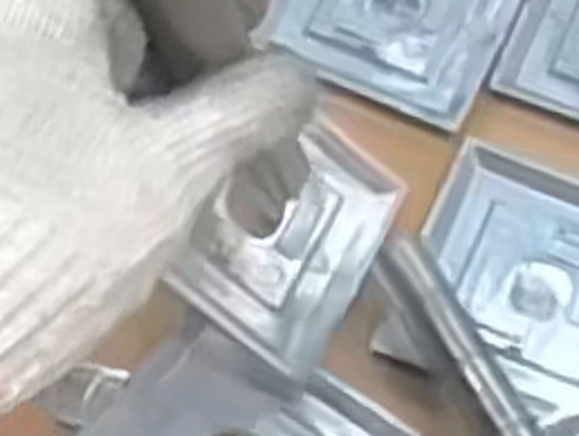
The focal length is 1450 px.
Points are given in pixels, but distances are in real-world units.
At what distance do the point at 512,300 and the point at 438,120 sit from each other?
0.247 feet

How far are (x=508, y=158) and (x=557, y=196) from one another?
0.023m

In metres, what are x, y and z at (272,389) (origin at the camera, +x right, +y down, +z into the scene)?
(-0.005, 0.057, 0.486)

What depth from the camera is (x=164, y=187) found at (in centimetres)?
36.9

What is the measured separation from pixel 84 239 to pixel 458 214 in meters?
0.196

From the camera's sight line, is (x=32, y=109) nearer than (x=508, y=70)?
Yes

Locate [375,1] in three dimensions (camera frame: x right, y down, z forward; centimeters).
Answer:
(3.4, -8.4, 55.9)

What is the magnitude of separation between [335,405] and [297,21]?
15.3 centimetres

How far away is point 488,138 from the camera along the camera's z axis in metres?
0.528

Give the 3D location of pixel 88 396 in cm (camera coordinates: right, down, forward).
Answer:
(-6.7, 5.9, 49.1)

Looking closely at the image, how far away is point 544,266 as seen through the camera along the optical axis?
0.505m

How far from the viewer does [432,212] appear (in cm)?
51.5

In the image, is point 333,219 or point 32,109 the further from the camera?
point 333,219

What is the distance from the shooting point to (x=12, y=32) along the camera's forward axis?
1.157 feet

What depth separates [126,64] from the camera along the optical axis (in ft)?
1.251

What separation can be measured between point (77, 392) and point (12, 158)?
0.164 meters

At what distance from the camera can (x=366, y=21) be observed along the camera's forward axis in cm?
55.4

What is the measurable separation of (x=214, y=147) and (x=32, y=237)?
0.060 meters

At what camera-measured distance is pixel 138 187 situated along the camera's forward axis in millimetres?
364

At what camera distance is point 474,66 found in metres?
0.543
